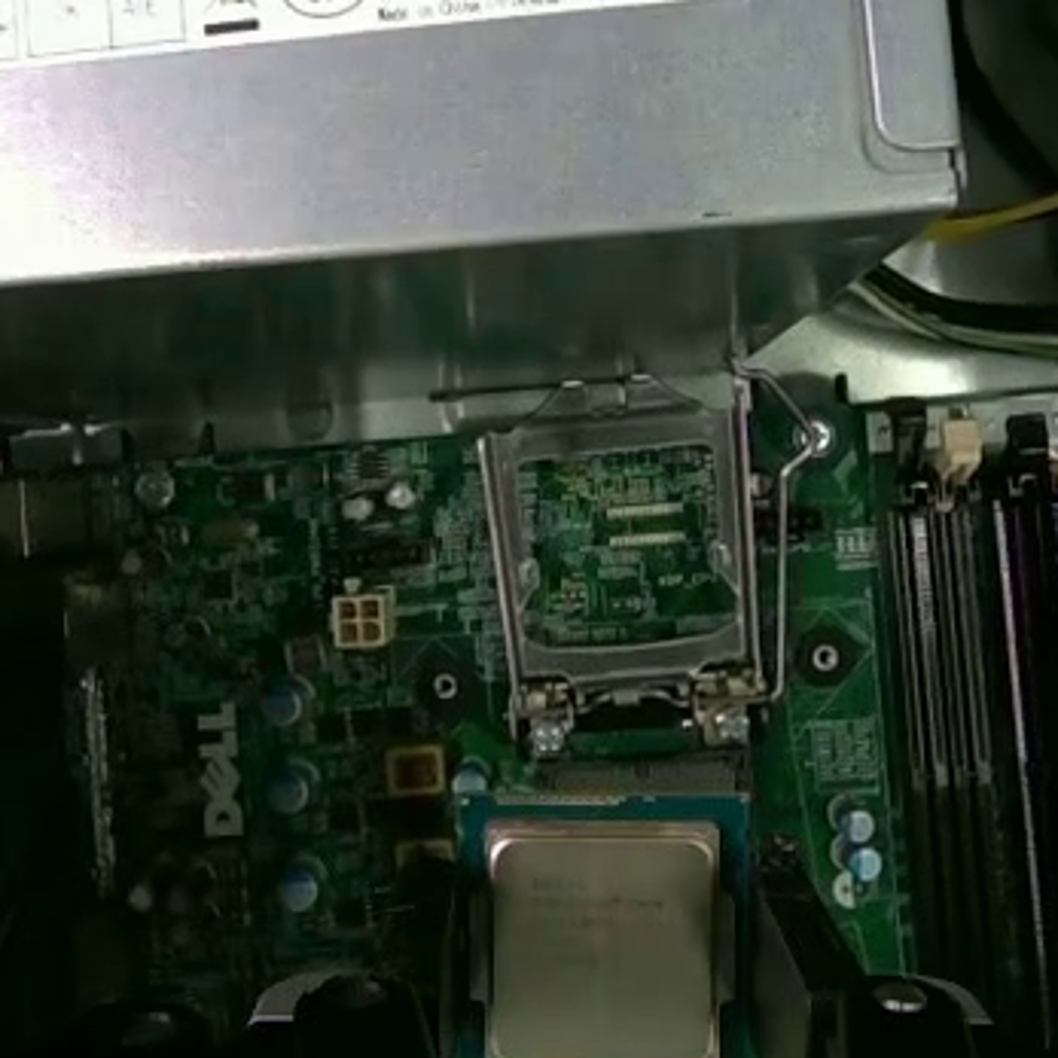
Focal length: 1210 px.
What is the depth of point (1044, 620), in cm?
22.9
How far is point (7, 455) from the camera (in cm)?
24.4
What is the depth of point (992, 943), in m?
0.232
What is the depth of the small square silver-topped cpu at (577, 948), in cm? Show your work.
Real span ≈ 2.8 cm
Opposite edges: (492, 948), (714, 948)
Span in pixels = 714 − 492 = 222 px
Depth = focal length × real span / span in pixels = 1210 × 2.8 / 222 = 15.3 cm
